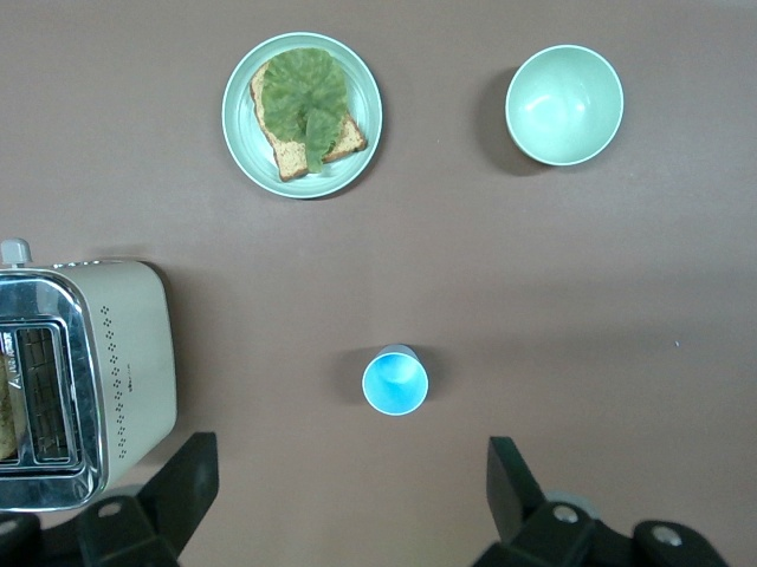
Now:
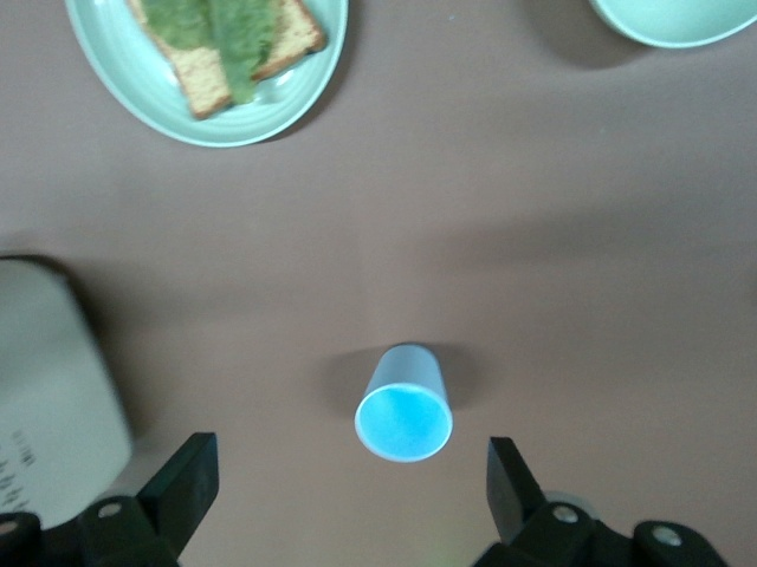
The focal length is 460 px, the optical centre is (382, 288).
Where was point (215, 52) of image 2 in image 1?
[301, 144]
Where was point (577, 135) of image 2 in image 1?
[510, 212]
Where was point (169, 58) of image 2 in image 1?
[272, 145]
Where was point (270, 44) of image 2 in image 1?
[335, 143]
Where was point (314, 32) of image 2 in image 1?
[360, 140]
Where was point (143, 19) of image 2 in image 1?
[262, 123]
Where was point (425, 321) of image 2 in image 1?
[410, 328]
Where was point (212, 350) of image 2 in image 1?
[255, 341]
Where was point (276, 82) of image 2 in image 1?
[332, 165]
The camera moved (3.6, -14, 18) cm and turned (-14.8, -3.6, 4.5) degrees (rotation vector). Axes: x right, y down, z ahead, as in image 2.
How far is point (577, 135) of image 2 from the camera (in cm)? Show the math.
In image 1: (510, 212)
Lens distortion: small
With the camera's turn undone = (510, 212) rotated by (14.8, 3.6, -4.5) degrees = (542, 66)
Parallax in y = 66 - 135 = -69 px
Pixels from centre = 66 - 288 = -222 px
Depth = (focal length · move down - pixels from centre · move ahead) / parallax = (460 · (-14) - (-222) · 18) / (-69) = (-6440 - (-3996)) / (-69) = -2444 / (-69) = 35.4 cm
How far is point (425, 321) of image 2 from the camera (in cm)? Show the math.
In image 1: (410, 328)
Lens distortion: small
With the camera's turn undone = (410, 328) rotated by (14.8, 3.6, -4.5) degrees = (438, 205)
Parallax in y = 205 - 321 = -116 px
Pixels from centre = 205 - 288 = -83 px
Depth = (focal length · move down - pixels from centre · move ahead) / parallax = (460 · (-14) - (-83) · 18) / (-116) = (-6440 - (-1494)) / (-116) = -4946 / (-116) = 42.6 cm
